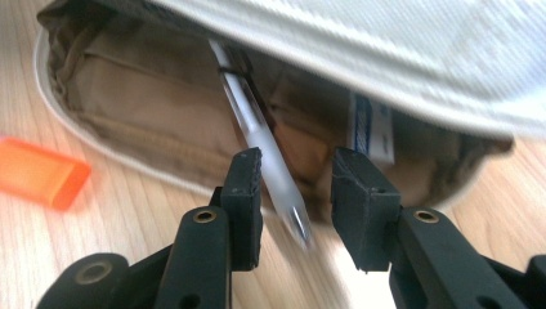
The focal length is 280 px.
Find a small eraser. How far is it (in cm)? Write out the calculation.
Pixel: (44, 177)
Edges: (31, 199), (47, 149)
Size in the image = √((47 − 31)² + (199 − 149)²) = 52 px
Actual size ≈ 2.4 cm
Distance = focal length × actual size ÷ size in the image = 280 × 2.4 ÷ 52 = 12.9 cm
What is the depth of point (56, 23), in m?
0.14
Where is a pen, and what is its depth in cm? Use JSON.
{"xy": [287, 198], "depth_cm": 11.7}
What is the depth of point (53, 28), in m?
0.14
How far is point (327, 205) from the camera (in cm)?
12.5
